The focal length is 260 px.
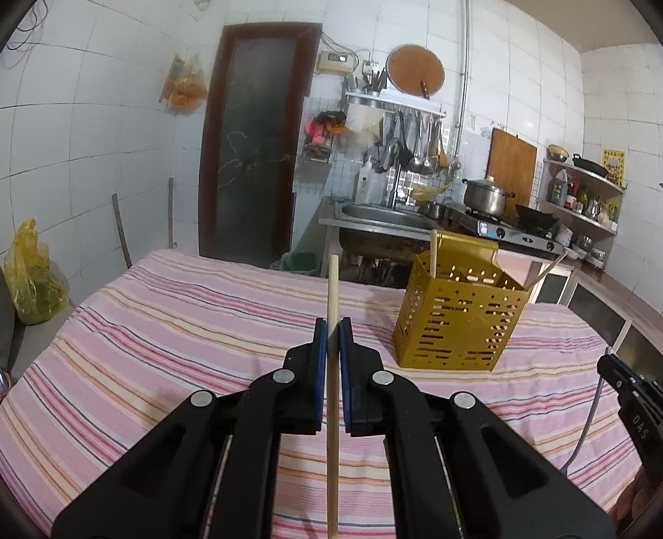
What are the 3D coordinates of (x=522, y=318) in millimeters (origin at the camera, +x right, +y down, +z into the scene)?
(398, 106, 439)

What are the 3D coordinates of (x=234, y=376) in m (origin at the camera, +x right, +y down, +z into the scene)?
(-0.106, 0.118, 0.260)

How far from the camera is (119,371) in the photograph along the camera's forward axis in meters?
0.205

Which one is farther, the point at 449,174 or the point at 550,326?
the point at 449,174

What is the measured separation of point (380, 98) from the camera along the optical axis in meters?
1.223

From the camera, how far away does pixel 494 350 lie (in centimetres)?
30.2

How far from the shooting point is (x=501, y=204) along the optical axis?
1.128 metres

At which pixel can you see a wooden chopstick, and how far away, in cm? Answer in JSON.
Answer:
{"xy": [332, 297], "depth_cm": 13.4}

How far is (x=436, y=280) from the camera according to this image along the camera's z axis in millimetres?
270

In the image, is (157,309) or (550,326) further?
(550,326)

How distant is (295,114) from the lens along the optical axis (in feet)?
4.437

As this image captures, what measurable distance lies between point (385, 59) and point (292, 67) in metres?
0.560

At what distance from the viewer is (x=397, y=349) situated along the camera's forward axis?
342 millimetres

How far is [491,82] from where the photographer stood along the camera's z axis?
1.188 metres

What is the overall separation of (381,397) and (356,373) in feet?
0.039

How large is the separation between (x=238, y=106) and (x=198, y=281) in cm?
142.3

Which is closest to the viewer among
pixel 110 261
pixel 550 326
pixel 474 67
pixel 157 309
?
pixel 157 309

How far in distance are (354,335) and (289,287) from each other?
0.501ft
